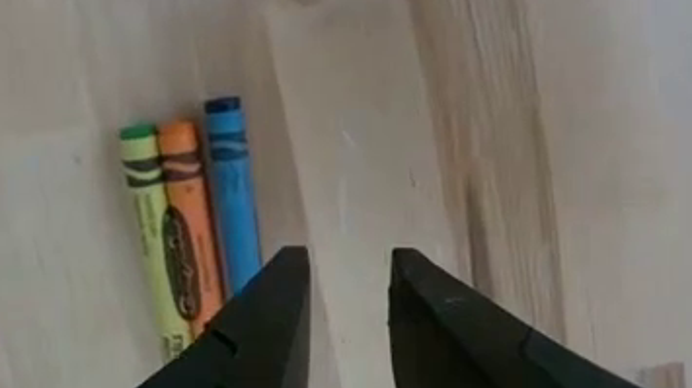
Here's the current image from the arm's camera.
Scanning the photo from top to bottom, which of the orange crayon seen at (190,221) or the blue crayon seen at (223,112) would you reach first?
the blue crayon

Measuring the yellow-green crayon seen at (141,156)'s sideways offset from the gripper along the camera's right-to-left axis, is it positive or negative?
positive

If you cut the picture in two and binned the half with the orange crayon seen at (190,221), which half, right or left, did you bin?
left

